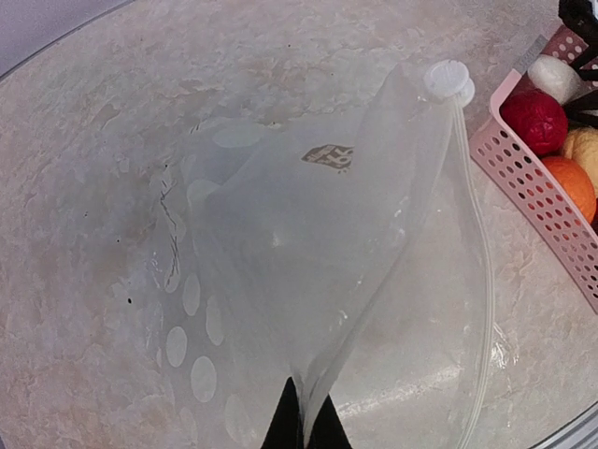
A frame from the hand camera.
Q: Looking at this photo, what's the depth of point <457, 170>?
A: Roughly 30.1 centimeters
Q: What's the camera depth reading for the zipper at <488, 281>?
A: Roughly 28.3 centimeters
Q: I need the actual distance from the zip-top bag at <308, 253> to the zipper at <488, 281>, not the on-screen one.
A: Roughly 17.8 centimeters
